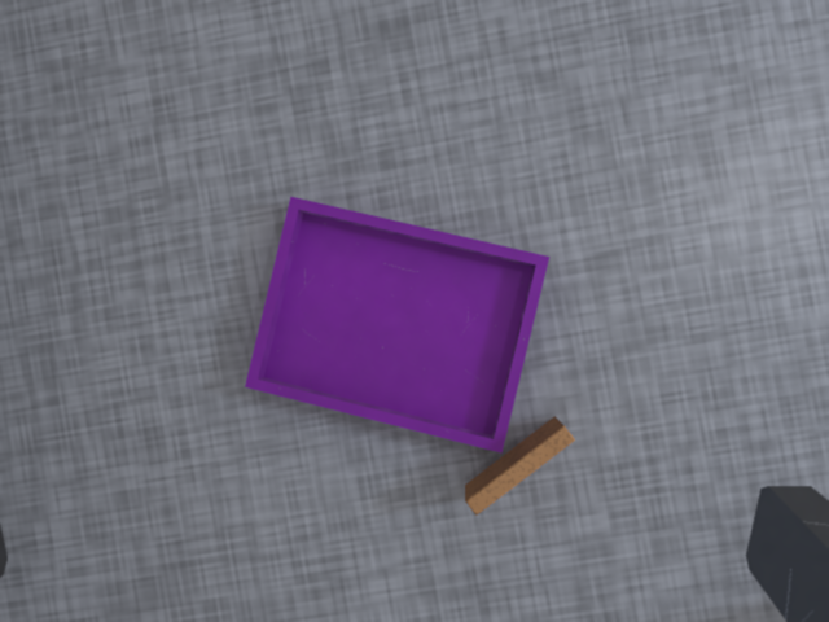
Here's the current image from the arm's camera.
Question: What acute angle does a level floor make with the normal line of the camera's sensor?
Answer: 86°

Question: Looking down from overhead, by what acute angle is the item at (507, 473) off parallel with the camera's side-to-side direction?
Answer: 38°

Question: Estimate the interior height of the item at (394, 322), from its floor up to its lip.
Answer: 0.5 in

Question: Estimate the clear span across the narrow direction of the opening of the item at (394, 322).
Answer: 4.4 in

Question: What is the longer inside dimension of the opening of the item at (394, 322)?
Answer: 6.1 in

